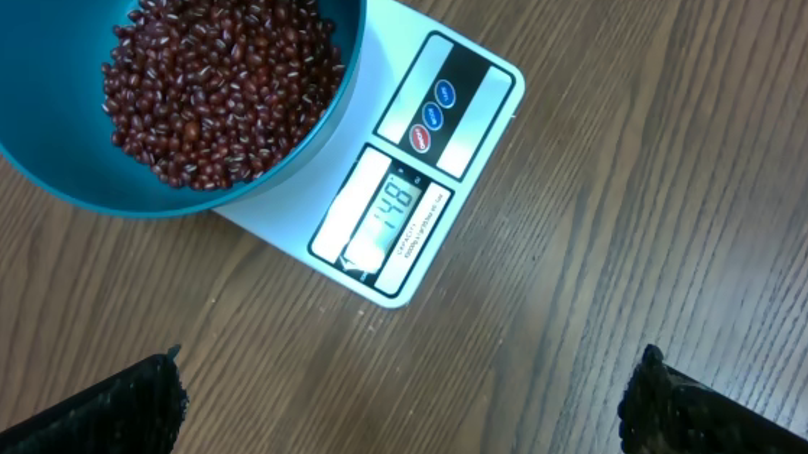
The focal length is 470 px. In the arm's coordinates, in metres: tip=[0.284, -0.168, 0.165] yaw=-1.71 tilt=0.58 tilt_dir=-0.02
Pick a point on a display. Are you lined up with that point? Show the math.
Display: at (396, 200)
Where the gripper would land: (434, 313)
Gap right in the picture ≈ -0.020 m
Gap up in the picture ≈ 0.062 m
Picture right, in the arm's axes = (cos(yaw), sin(yaw)) = (cos(-1.71), sin(-1.71)) = (-0.139, -0.990)
Picture up, in the arm's axes = (-sin(yaw), cos(yaw)) = (0.990, -0.139)
Move = gap right × picture right + gap up × picture up = -0.020 × (-0.139, -0.990) + 0.062 × (0.990, -0.139) = (0.064, 0.011) m
New position = tip + move = (0.284, -0.168) + (0.064, 0.011) = (0.348, -0.157) m
Distance to move = √(0.064² + 0.011²) = 0.065 m
Lined up (within 0.02 m)? 0.065 ≥ 0.02, so no
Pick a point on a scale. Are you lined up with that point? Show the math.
Scale: at (357, 214)
Where the gripper would land: (434, 313)
Gap right in the picture ≈ -0.041 m
Gap up in the picture ≈ 0.054 m
Picture right, in the arm's axes = (cos(yaw), sin(yaw)) = (cos(-1.71), sin(-1.71)) = (-0.139, -0.990)
Picture up, in the arm's axes = (-sin(yaw), cos(yaw)) = (0.990, -0.139)
Move = gap right × picture right + gap up × picture up = -0.041 × (-0.139, -0.990) + 0.054 × (0.990, -0.139) = (0.059, 0.033) m
New position = tip + move = (0.284, -0.168) + (0.059, 0.033) = (0.343, -0.135) m
Distance to move = √(0.059² + 0.033²) = 0.068 m
Lined up (within 0.02 m)? 0.068 ≥ 0.02, so no
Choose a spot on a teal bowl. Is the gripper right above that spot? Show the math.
Teal bowl: at (42, 5)
Where the gripper would land: (434, 313)
Gap right in the picture ≈ -0.178 m
Gap up in the picture ≈ 0.143 m
Picture right, in the arm's axes = (cos(yaw), sin(yaw)) = (cos(-1.71), sin(-1.71)) = (-0.139, -0.990)
Picture up, in the arm's axes = (-sin(yaw), cos(yaw)) = (0.990, -0.139)
Move = gap right × picture right + gap up × picture up = -0.178 × (-0.139, -0.990) + 0.143 × (0.990, -0.139) = (0.166, 0.156) m
New position = tip + move = (0.284, -0.168) + (0.166, 0.156) = (0.450, -0.012) m
Distance to move = √(0.166² + 0.156²) = 0.228 m
Lined up (within 0.02 m)? 0.228 ≥ 0.02, so no
